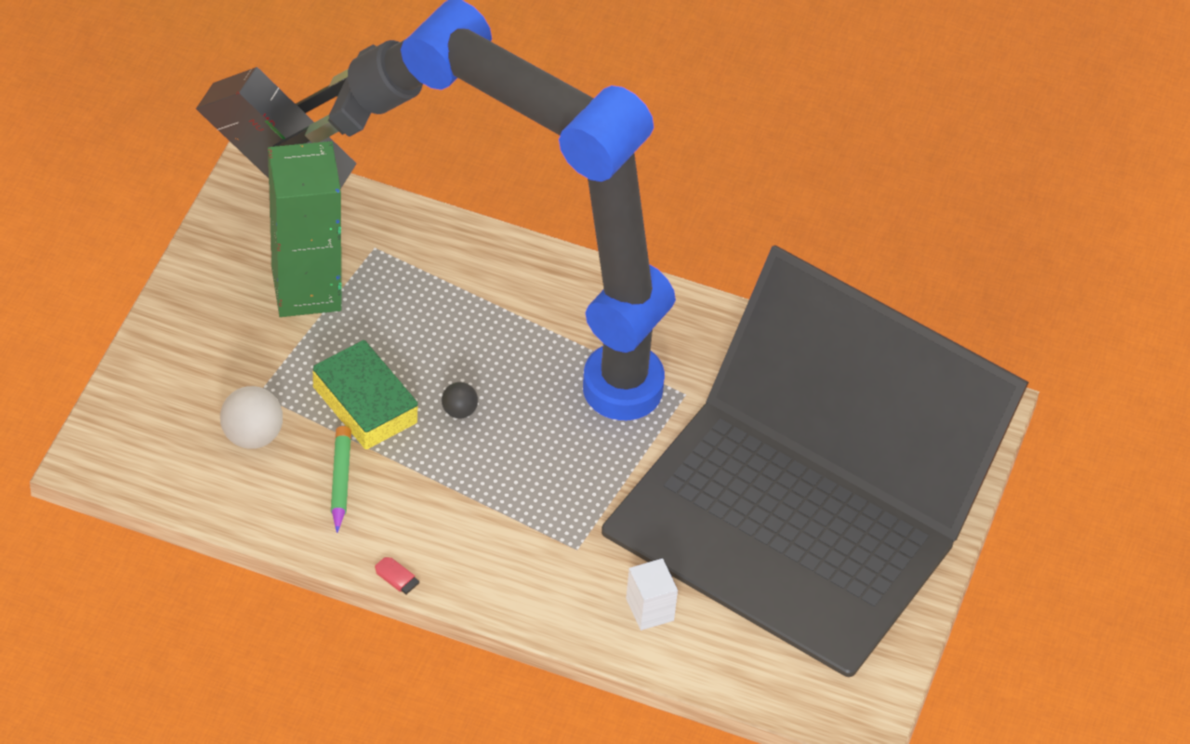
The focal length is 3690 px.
how far away is the spot at (690, 552) from the camera in this shot
No need to be exact. Reply in plain English.
The spot at (690, 552) sits about 3.9m away.
From where this photo was taken, how far away is the ball at (459, 400)? No need to be exact. Reply in plain English.
The camera is 3.9m from the ball at (459, 400).
Straight-line distance, the spot at (690, 552) to the sponge at (364, 394)? No need to be exact. Reply in plain English.
Looks like 0.4m.
Say which is more distant from the camera: the block at (652, 594) or the spot at (699, 275). Reply in plain English.
That's the spot at (699, 275).
Say the depth of the box at (305, 228). No need to be exact. Reply in plain English.
Roughly 3.9m from the viewpoint.
distance from camera to the spot at (456, 7)? No need to be exact. Reply in plain English.
Looks like 3.9m.
How far does the sponge at (364, 394) lie from the point of view of this shot? No need to be exact. Reply in plain English.
3.9m or so.
Which lies at the greater depth: the spot at (992, 512) or the spot at (705, 118)? Reply in plain English.
It's the spot at (705, 118).
